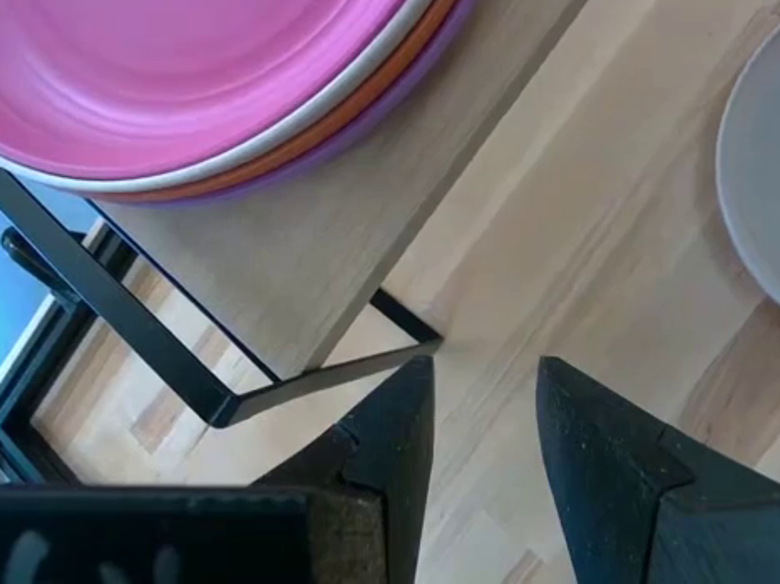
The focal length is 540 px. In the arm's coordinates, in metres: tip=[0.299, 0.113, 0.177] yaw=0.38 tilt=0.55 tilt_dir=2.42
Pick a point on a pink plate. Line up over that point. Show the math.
Pink plate: at (111, 79)
Where the gripper would land: (559, 368)
Error right in the picture ≈ -0.104 m
Error up in the picture ≈ 0.081 m
Picture right, in the arm's axes = (cos(yaw), sin(yaw)) = (cos(0.38), sin(0.38)) = (0.929, 0.371)
Picture up, in the arm's axes = (-sin(yaw), cos(yaw)) = (-0.371, 0.929)
Move = error right * picture right + error up * picture up = -0.104 * (0.929, 0.371) + 0.081 * (-0.371, 0.929) = (-0.127, 0.037) m
Target = tip + move = (0.299, 0.113) + (-0.127, 0.037) = (0.172, 0.150) m
Length of the move = sqrt((-0.127)^2 + 0.037^2) = 0.132 m
Lined up already (within 0.02 m)? 0.132 >= 0.02, so no
